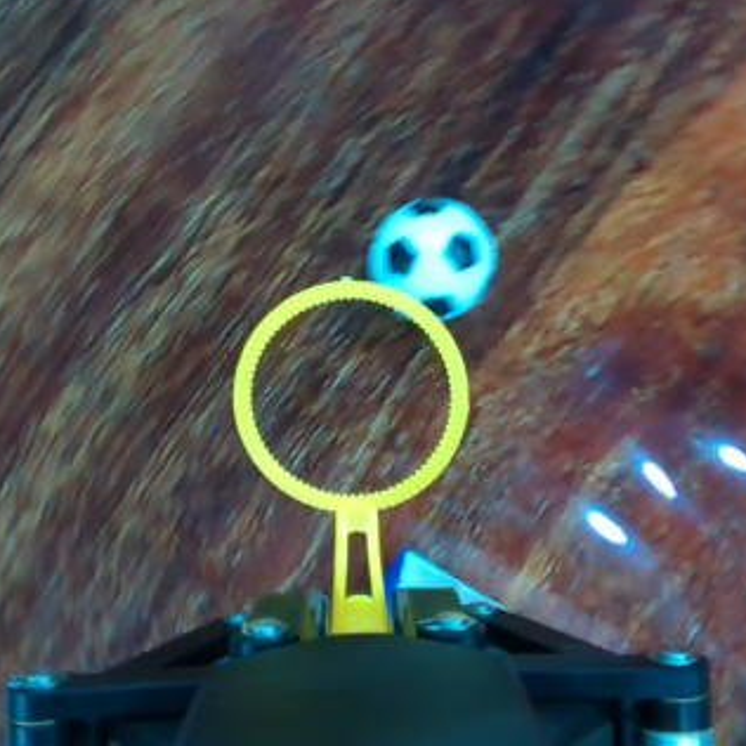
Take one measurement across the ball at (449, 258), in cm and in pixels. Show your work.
Physical span: about 3.4 cm
Opposite edges: (384, 223), (489, 281)
Span in the image = sqrt((489 - 384)^2 + (281 - 223)^2) = 120 px
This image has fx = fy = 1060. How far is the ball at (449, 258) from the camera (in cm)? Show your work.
Distance = focal length * physical span / span in the image = 1060 * 3.4 / 120 = 30.0 cm
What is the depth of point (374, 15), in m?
0.322
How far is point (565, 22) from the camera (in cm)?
32.0
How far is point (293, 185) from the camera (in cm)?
32.8
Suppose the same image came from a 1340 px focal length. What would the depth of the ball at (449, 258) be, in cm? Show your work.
Distance = focal length * physical span / span in the image = 1340 * 3.4 / 120 = 38.0 cm
